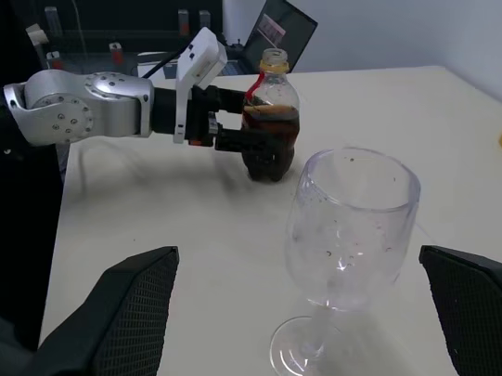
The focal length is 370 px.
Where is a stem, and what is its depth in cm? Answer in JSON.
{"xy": [317, 325], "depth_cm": 31.0}
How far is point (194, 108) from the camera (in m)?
0.388
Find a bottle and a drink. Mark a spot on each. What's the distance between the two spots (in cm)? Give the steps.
Bottle: pixel (272, 102), depth ≈ 40.0 cm
Drink: pixel (278, 120), depth ≈ 41.1 cm
Offset across the image ≈ 1.8 cm
Depth offset = 41.1 − 40.0 = 1.1 cm
Straight-line distance = √(offset across the image² + depth offset²) = √(1.8² + 1.1²) = 2.1 cm
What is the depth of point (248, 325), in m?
0.309
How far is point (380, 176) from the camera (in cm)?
20.8
